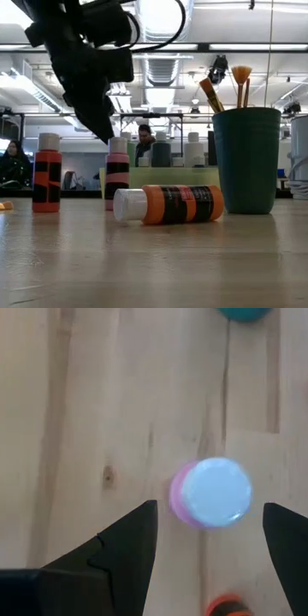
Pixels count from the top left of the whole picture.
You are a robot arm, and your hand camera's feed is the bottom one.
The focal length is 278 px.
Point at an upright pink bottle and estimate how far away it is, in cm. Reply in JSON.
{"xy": [210, 491], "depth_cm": 10.3}
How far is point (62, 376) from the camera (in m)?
0.199
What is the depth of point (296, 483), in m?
0.212
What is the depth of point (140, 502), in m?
0.195
